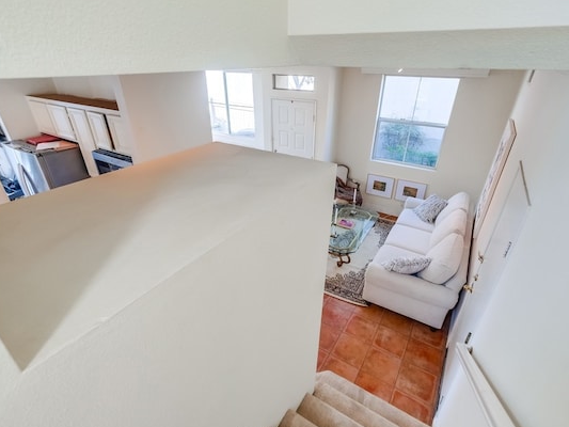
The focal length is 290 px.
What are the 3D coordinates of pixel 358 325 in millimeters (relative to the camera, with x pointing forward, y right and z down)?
(3306, 852, 1294)

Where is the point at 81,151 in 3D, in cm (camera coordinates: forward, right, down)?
(354, -246, -75)

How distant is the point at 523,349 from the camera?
4.18ft

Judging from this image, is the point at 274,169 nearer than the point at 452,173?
Yes

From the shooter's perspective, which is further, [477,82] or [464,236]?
[477,82]

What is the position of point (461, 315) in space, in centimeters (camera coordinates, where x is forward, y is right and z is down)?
(272, 169, 98)

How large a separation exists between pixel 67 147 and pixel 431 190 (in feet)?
18.3

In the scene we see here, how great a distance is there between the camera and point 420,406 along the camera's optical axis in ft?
8.34

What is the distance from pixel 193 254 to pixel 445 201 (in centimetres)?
483

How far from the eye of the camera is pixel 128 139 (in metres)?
2.63

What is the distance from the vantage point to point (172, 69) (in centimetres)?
60

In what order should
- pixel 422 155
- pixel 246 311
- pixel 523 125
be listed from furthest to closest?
pixel 422 155, pixel 523 125, pixel 246 311

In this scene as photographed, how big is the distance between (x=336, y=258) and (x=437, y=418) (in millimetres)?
2296

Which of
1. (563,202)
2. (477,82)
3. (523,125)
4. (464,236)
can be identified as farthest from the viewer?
(477,82)

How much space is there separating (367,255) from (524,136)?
2.47 m

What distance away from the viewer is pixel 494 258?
208 cm

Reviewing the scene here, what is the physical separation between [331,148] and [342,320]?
342 centimetres

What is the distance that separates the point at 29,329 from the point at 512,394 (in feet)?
5.82

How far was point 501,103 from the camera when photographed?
4.36 m

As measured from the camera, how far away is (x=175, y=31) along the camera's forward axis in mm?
590

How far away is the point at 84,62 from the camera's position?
45 cm

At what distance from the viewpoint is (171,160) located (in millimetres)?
1390
